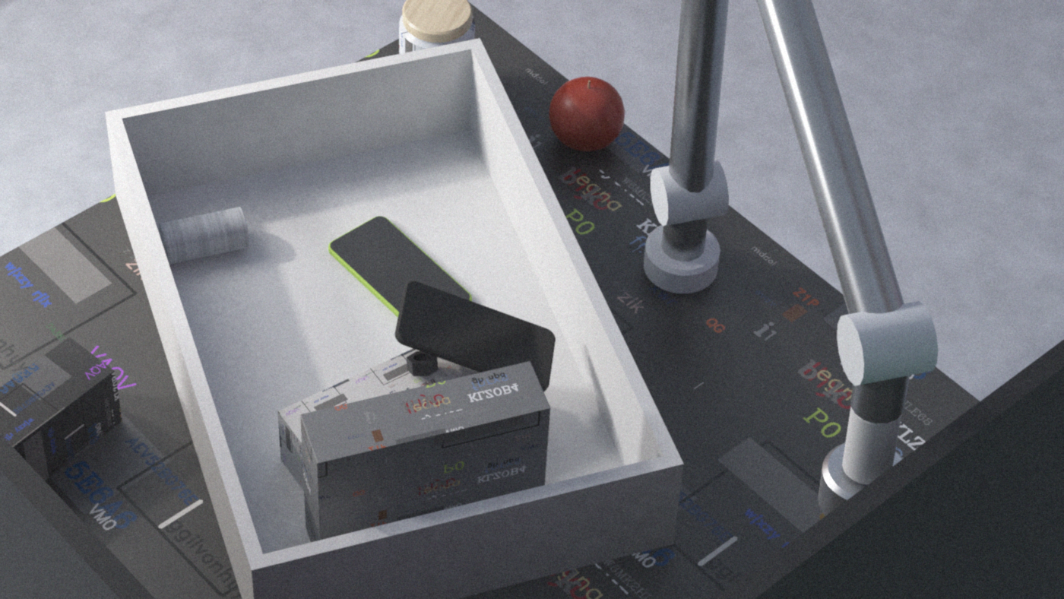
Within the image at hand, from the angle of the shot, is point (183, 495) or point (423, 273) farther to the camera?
point (423, 273)

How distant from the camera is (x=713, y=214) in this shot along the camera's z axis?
2.45 m

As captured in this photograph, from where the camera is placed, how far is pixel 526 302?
250.0 centimetres

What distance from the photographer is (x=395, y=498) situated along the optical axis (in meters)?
2.21

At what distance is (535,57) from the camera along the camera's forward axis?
2.75 metres

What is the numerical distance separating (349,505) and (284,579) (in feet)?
0.31

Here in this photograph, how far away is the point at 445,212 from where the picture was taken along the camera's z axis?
2582 millimetres

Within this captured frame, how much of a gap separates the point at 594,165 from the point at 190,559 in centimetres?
65.7

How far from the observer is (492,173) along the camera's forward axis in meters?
2.61

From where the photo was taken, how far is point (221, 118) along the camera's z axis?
8.324ft

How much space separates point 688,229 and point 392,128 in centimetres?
36.4

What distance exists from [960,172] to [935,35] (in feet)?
0.99

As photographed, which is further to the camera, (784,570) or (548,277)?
(548,277)

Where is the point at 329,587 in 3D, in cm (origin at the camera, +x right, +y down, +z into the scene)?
(-17.9, 25.5, 217.5)

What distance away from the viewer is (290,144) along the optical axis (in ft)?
8.52

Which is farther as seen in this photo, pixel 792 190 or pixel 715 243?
pixel 792 190

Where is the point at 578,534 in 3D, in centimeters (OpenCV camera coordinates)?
(4.3, 21.4, 224.1)
